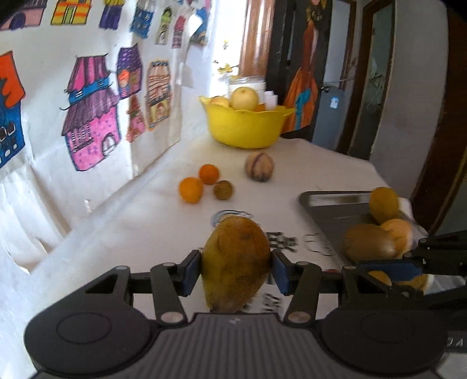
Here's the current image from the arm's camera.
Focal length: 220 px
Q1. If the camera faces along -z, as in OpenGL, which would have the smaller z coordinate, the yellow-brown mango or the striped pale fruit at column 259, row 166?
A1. the striped pale fruit

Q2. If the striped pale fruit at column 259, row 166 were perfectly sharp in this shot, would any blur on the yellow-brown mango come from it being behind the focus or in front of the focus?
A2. in front of the focus

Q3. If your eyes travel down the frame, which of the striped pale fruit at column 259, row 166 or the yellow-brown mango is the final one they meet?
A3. the yellow-brown mango

